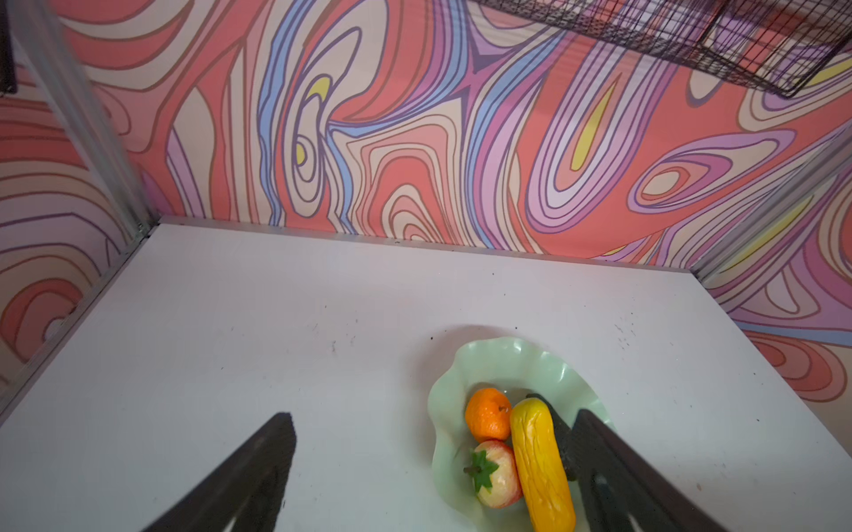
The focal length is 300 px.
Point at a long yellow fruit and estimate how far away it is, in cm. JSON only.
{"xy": [548, 503], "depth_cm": 29.4}
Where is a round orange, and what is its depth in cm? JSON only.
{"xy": [489, 407], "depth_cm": 35.7}
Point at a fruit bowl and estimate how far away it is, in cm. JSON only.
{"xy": [507, 364], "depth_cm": 40.5}
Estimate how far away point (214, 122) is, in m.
0.447
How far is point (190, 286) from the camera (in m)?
0.435
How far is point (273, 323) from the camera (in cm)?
42.3
